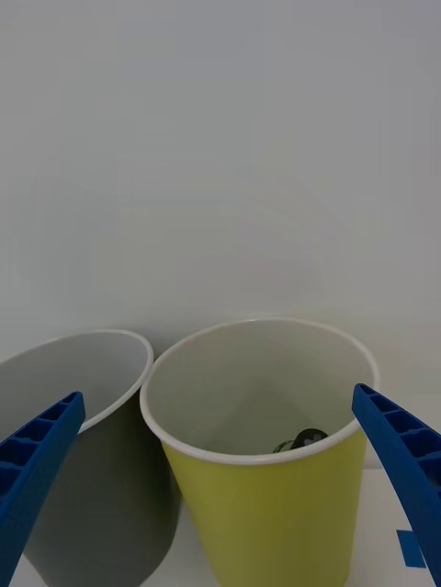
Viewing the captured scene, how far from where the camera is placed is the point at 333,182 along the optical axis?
1.159 ft

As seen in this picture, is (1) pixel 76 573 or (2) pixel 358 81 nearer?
(2) pixel 358 81

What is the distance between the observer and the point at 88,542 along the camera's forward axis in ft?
1.115

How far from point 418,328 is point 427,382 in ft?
0.255

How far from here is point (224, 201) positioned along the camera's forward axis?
374mm

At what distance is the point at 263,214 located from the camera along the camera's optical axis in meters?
0.373

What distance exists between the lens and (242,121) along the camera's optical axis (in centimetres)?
34.9

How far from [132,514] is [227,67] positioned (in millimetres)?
444

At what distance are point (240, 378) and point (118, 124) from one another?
11.79 inches

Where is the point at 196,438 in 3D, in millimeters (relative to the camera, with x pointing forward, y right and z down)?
(375, -21, 149)

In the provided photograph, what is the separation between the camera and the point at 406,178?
0.342 metres

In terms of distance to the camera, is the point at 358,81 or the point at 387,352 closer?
the point at 358,81

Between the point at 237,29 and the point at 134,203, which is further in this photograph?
the point at 134,203

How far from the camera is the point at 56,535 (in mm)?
328

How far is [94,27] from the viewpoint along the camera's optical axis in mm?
337

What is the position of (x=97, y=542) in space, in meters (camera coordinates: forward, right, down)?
(0.343, -0.114, 0.238)

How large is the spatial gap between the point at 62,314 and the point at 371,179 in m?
0.385

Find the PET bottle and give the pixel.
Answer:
(301, 440)
